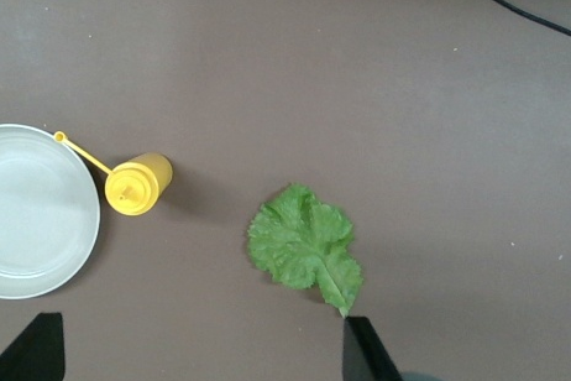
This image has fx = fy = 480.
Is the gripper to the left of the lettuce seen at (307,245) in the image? Yes
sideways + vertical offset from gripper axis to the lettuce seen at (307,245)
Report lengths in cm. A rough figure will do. You'd move 9 centimeters to the right and 10 centimeters down.
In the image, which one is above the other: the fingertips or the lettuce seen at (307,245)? The lettuce seen at (307,245) appears above the fingertips in the image.
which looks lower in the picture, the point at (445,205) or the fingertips The fingertips are lower in the picture.
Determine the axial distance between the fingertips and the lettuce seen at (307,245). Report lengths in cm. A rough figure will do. It's 39 centimeters.
